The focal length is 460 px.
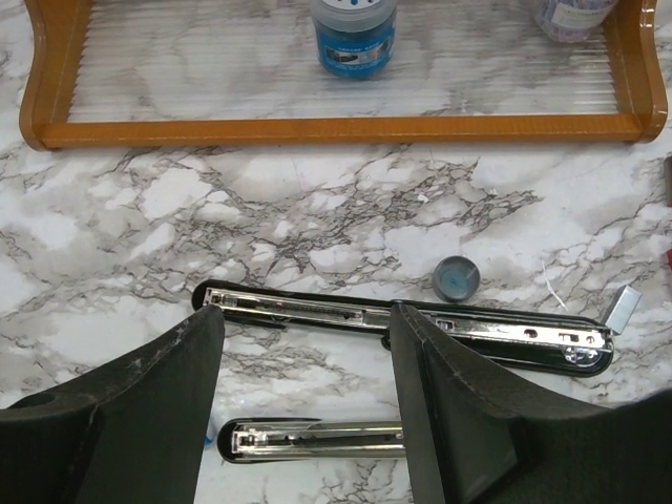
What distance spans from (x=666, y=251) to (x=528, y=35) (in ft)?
0.696

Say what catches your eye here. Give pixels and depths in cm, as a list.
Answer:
- stapler (469, 328): 30.1 cm
- blue-capped bottle (354, 32): 32.6 cm
- small round cap (457, 278): 33.4 cm

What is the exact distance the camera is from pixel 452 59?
1.292ft

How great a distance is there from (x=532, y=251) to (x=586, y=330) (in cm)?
6.9

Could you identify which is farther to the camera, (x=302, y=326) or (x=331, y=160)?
(x=331, y=160)

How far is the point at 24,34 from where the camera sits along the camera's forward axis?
16.93 inches

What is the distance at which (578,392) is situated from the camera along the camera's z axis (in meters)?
0.311

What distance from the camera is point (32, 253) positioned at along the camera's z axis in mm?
362

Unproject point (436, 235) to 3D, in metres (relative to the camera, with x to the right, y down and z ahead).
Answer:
(0.077, -0.012, 0.349)

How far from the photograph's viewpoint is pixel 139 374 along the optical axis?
3.39 inches

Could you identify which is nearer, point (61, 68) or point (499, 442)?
point (499, 442)

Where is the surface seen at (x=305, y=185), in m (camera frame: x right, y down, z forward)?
(-0.025, -0.054, 0.367)

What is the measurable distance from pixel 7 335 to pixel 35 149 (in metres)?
0.151

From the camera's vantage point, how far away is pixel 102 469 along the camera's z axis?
0.065 m

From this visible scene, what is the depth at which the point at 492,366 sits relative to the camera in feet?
0.308

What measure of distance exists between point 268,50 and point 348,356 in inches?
10.87

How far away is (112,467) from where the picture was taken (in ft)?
0.223

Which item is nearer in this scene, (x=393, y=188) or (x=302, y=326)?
(x=302, y=326)
